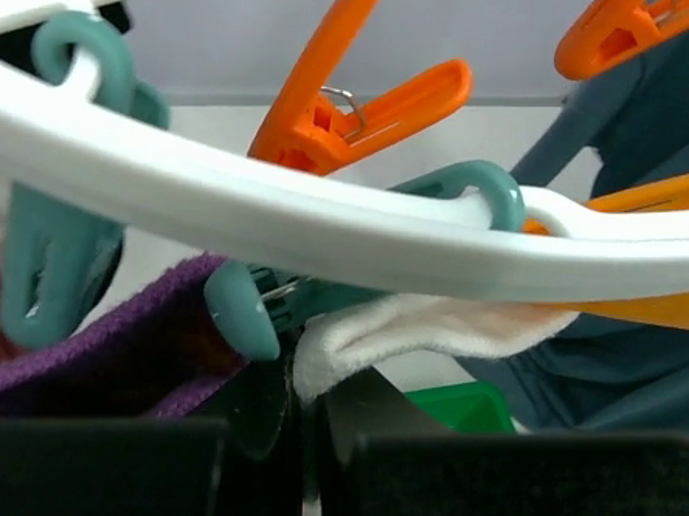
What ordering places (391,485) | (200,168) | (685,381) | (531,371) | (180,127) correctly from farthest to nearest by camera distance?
(180,127), (531,371), (685,381), (200,168), (391,485)

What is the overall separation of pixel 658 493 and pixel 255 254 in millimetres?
48

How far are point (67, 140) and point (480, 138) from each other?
2.710 ft

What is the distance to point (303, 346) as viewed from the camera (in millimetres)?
99

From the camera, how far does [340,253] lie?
0.070 meters

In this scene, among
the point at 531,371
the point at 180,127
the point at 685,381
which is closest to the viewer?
the point at 685,381

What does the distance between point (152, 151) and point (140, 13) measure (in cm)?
64.9

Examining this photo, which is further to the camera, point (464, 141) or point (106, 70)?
point (464, 141)

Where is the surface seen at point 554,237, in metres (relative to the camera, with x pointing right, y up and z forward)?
(0.028, 0.003, 0.081)

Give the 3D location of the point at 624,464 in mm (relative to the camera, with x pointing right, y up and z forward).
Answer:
(15, -11, 34)

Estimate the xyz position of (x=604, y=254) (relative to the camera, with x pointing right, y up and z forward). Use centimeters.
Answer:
(3.3, 0.0, 7.9)

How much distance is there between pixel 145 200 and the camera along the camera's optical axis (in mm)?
66

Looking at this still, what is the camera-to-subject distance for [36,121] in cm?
6.3

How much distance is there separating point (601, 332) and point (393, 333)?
1.704ft

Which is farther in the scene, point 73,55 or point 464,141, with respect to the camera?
point 464,141

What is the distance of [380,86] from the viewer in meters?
0.833

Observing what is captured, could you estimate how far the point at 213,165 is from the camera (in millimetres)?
66

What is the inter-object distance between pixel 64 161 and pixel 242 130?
26.44 inches

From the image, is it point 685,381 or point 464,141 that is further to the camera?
point 464,141

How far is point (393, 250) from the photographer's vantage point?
0.071 metres

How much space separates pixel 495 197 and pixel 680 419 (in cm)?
51.5

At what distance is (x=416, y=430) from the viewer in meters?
0.079

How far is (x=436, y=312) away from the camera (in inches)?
3.99
